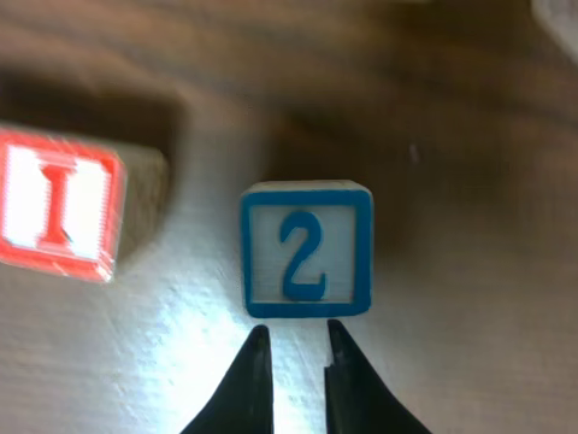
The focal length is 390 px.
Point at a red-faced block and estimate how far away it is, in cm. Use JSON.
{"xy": [63, 176], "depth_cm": 8.8}
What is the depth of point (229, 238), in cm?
12.0
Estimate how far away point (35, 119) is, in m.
0.116
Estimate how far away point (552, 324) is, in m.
0.121
